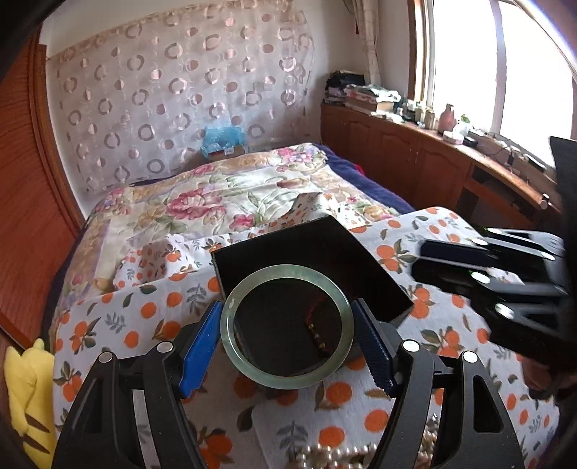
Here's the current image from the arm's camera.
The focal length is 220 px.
Query: camera to the open black box at <317, 245> distance pls
Result: 23.2 centimeters.
Query: What's the 3D distance the open black box at <317, 245> to the wooden counter at <415, 152>?
Result: 134.9 centimeters.
Query: Quick one: depth of the wooden counter at <415, 152>?
Result: 115.9 centimeters.
Query: I want to know how far the floral quilt at <224, 195> is from the camera.
Result: 94.3 centimeters.
Query: Please compare pixel <202, 211> and pixel <215, 148> and say which is nearer to the camera.
Result: Pixel <202, 211>.
Query: How far away from the viewer does pixel <377, 99> sit?
Result: 124.6 centimeters.
